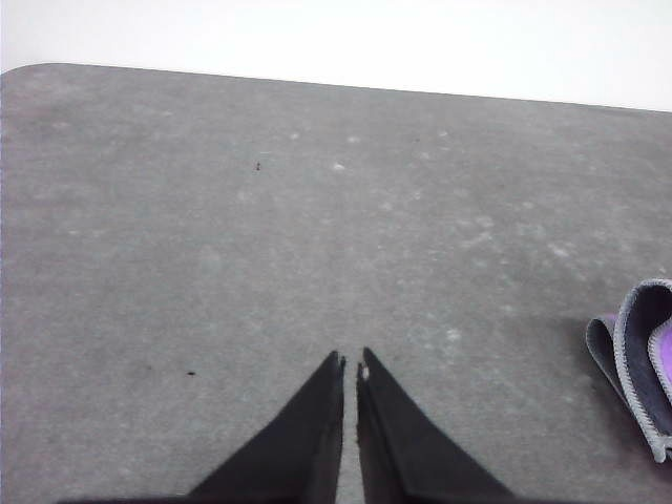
### Say the depth of the cloth at pixel (639,361). Answer in a sentence.
I'd estimate 10.2 in.

### Checking: how far is the spot at (537,111) from my camera right now? Tell me briefly.
Somewhere near 26.9 in.

### Could you estimate how far the spot at (130,18) is from the camera? Answer in a sentence.
The camera is 25.6 in from the spot at (130,18).

### So how far away from us is the spot at (620,104) in this picture? Tell me briefly.
29.4 in, roughly.

### What depth does the camera see the spot at (218,99) at? Answer in a sentence.
Its depth is about 23.7 in.

